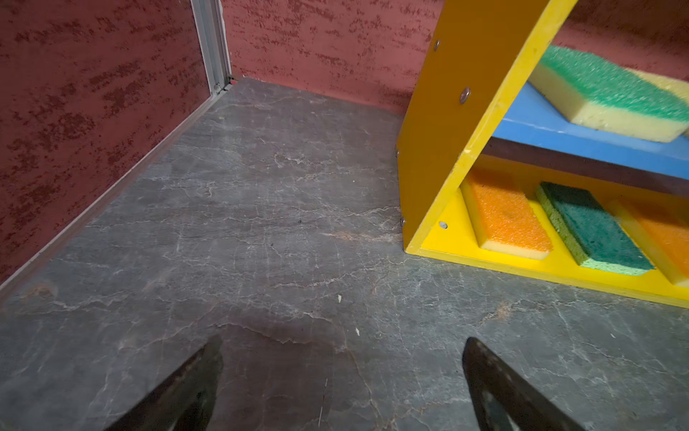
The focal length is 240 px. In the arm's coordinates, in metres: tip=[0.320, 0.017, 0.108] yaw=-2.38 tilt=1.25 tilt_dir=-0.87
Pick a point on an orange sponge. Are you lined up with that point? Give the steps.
Orange sponge: pixel (507, 220)
Going straight down, the gripper lands at: (316, 403)
Gap right in the picture ≈ 0.192 m
Gap up in the picture ≈ 0.147 m
Picture right, in the arm's axes = (cos(yaw), sin(yaw)) = (cos(-2.38), sin(-2.38)) = (-0.724, -0.690)
Picture up, in the arm's axes = (-sin(yaw), cos(yaw)) = (0.690, -0.724)
Move = gap right · picture right + gap up · picture up = 0.192 · (-0.724, -0.690) + 0.147 · (0.690, -0.724) = (-0.038, -0.239) m
Target = tip + move = (0.320, 0.017) + (-0.038, -0.239) = (0.282, -0.222) m
Distance to move = √((-0.038)² + (-0.239)²) = 0.242 m
Lined up (within 0.02 m)? 0.242 ≥ 0.02, so no
